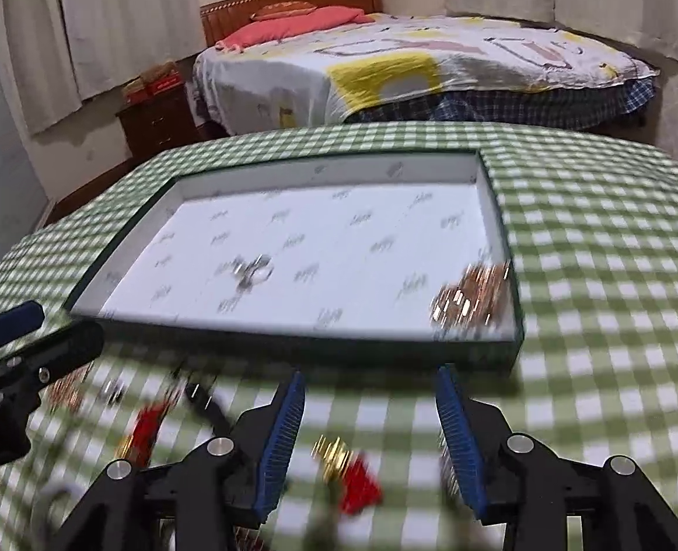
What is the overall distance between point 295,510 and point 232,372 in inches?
3.64

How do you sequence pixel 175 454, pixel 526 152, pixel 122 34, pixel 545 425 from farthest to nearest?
pixel 122 34, pixel 526 152, pixel 175 454, pixel 545 425

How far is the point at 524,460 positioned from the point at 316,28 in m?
2.27

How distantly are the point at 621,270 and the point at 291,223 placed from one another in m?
0.27

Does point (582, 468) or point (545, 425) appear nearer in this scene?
point (582, 468)

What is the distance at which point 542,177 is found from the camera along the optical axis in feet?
1.02

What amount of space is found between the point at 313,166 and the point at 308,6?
7.185 ft

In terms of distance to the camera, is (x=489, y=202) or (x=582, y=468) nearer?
(x=582, y=468)

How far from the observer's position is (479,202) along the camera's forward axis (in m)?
0.28

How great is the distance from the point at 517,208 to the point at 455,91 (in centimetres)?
45.9

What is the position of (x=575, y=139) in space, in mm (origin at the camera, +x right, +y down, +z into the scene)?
(337, -203, 409)

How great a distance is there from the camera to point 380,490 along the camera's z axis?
138 millimetres

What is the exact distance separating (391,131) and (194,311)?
15.20 inches

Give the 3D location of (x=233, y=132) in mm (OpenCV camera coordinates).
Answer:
(-466, -617, 1423)

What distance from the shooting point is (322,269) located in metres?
0.26

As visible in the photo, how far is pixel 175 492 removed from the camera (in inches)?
2.52

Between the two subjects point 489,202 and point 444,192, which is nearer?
point 489,202

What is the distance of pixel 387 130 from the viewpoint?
494mm

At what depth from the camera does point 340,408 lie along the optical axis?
0.576 ft

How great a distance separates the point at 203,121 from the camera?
2.23 m

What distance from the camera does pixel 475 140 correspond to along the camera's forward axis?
42.8 centimetres

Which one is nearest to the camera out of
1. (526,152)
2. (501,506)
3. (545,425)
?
(501,506)

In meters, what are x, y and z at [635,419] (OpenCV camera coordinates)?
(0.153, 0.075, 0.127)
